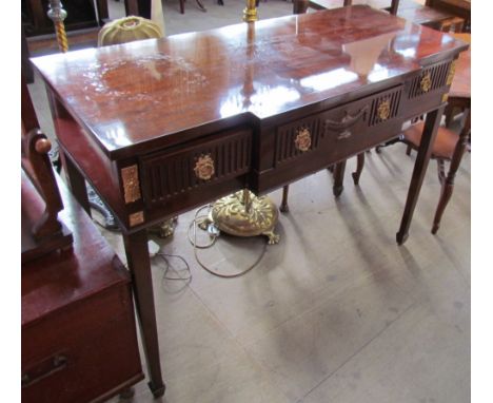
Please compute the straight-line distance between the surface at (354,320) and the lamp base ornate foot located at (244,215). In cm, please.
69.6 centimetres.
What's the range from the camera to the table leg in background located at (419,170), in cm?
288.8 centimetres.
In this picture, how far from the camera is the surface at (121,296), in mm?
2137 millimetres.
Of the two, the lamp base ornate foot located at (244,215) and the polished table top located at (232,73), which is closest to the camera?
The polished table top.
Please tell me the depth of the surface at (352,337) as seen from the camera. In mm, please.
2714 millimetres.
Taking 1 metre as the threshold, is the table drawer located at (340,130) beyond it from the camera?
Yes.
